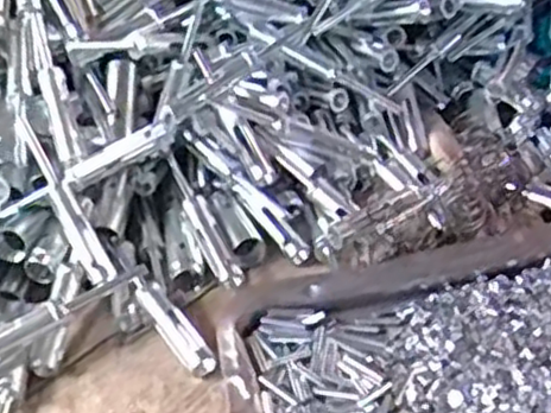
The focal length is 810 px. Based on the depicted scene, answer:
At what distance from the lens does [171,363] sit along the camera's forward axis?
0.51 metres

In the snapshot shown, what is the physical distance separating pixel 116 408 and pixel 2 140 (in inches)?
8.65

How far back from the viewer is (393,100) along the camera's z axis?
2.132ft

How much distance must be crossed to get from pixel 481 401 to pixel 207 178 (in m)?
0.28

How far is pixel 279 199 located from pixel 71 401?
0.21 metres

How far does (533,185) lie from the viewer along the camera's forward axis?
1.906 feet

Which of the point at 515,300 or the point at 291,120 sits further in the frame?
the point at 291,120

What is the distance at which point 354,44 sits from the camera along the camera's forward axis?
68.0cm

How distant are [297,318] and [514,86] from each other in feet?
1.02

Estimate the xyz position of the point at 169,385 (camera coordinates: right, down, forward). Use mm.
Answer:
(-65, 110, 500)

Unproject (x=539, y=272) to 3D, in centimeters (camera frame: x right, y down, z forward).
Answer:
(16.9, 4.2, 51.0)

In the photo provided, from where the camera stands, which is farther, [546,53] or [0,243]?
[546,53]

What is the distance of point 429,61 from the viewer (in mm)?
672

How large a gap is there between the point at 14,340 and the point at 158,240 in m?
0.13

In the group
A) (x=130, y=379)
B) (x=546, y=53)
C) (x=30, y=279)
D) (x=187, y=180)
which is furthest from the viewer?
(x=546, y=53)

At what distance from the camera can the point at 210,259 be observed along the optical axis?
0.56 m

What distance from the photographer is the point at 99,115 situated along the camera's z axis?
61.7 cm

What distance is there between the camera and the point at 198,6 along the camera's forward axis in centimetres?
66.2

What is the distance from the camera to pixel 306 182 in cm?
59.4

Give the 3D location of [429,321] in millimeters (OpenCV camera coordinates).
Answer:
(95, 71, 497)

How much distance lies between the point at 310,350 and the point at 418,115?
0.26 metres

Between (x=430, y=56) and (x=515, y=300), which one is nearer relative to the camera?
(x=515, y=300)

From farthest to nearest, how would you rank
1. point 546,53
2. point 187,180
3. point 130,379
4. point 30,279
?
point 546,53 > point 187,180 > point 30,279 > point 130,379
